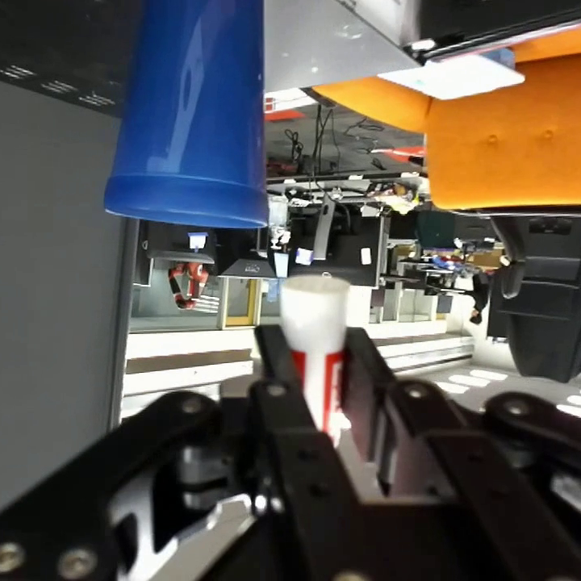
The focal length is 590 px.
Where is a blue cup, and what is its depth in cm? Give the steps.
Location: (188, 172)
Edge pixels: (124, 114), (263, 114)
Apparent span = 263 - 124 = 139 px
True span: about 7.1 cm
Distance from the camera = focal length * true span / apparent span = 590 * 7.1 / 139 = 30.1 cm
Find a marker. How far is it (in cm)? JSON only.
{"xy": [314, 295], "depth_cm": 15.4}
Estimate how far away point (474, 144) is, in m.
2.267
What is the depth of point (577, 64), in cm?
201.0
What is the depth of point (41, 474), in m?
0.753
